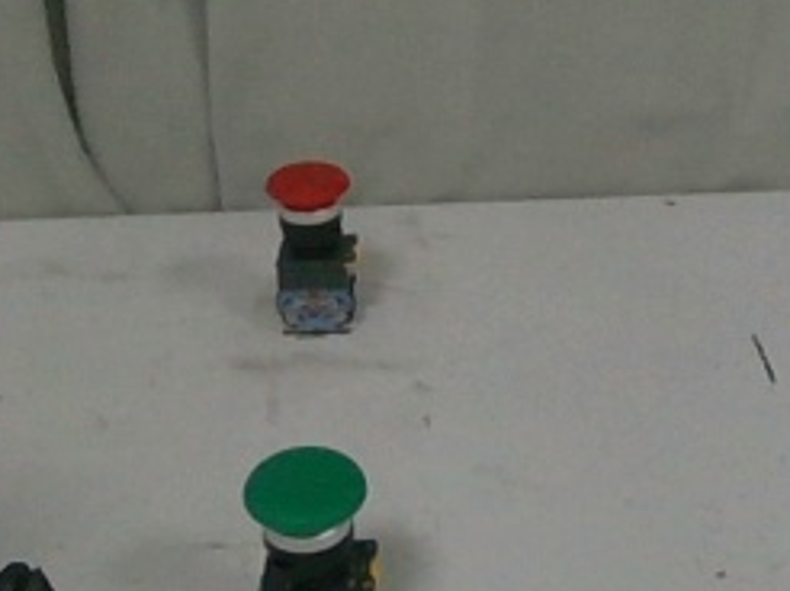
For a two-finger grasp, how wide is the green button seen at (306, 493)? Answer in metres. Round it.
The green button seen at (306, 493) measures 0.04 metres across.
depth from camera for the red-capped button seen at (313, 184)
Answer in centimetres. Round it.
The camera is separated from the red-capped button seen at (313, 184) by 58 centimetres.
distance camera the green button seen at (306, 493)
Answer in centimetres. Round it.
The green button seen at (306, 493) sits 39 centimetres from the camera.
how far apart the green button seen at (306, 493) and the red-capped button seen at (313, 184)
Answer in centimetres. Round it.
The distance separating the green button seen at (306, 493) and the red-capped button seen at (313, 184) is roughly 21 centimetres.
